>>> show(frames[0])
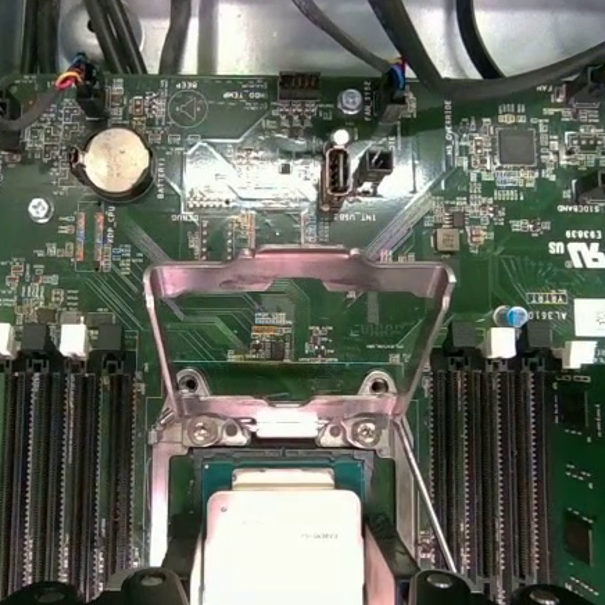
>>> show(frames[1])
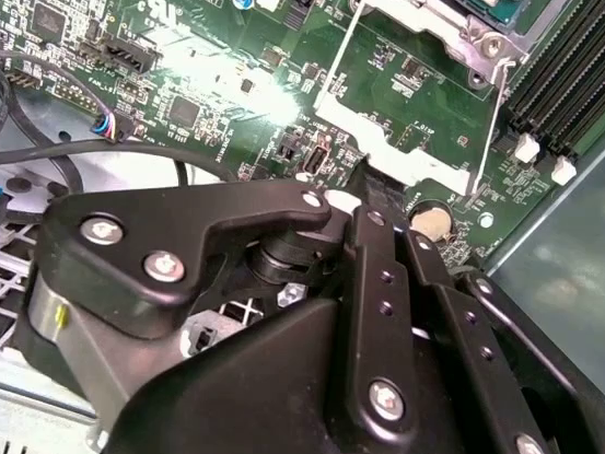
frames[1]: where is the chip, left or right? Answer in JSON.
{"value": "left"}
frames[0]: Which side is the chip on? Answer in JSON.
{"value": "right"}
